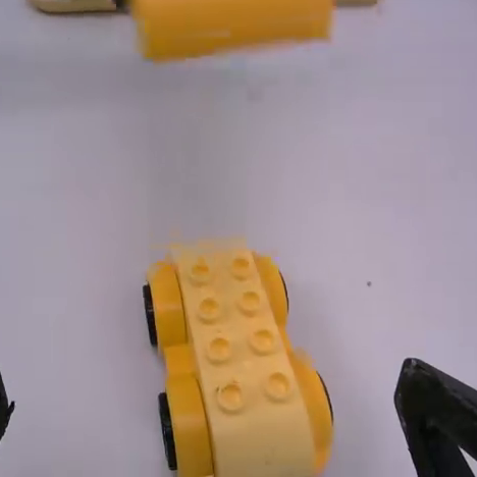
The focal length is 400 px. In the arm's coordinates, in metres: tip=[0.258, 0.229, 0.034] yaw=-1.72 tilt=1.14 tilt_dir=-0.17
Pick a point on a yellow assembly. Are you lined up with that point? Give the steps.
Yellow assembly: at (246, 406)
Where the gripper would land if lowered vertically: (195, 431)
Error right in the picture ~ 0.016 m
Error up in the picture ~ 0.006 m
Picture right, in the arm's axes = (cos(yaw), sin(yaw)) = (cos(-1.72), sin(-1.72)) = (-0.149, -0.989)
Picture up, in the arm's axes = (-sin(yaw), cos(yaw)) = (0.989, -0.149)
Move = error right * picture right + error up * picture up = 0.016 * (-0.149, -0.989) + 0.006 * (0.989, -0.149) = (0.004, -0.017) m
Target = tip + move = (0.258, 0.229) + (0.004, -0.017) = (0.262, 0.212) m
Distance to move = sqrt(0.004**2 + (-0.017)**2) = 0.017 m
Lined up (within 0.02 m)? 0.017 < 0.02, so yes
